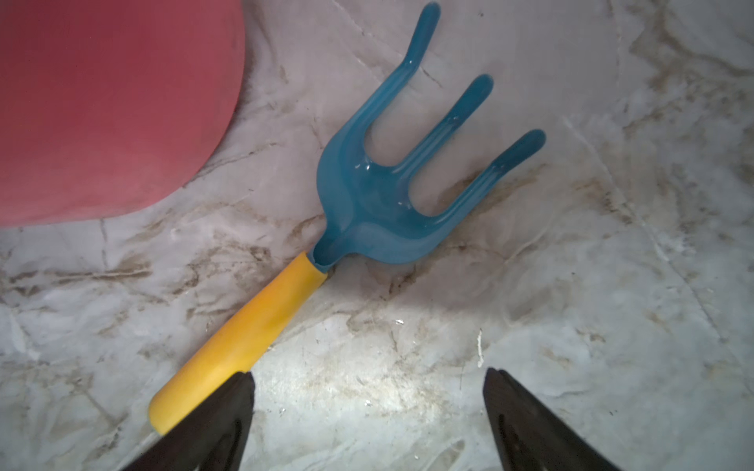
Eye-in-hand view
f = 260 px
Question: hand lined up w/ the dark-blue rake at pixel [392, 183] to within 3cm?
Answer: nope

Question: Does the TCP fall short of the dark-blue rake at pixel [392, 183] after 4cm along its heading?
Answer: yep

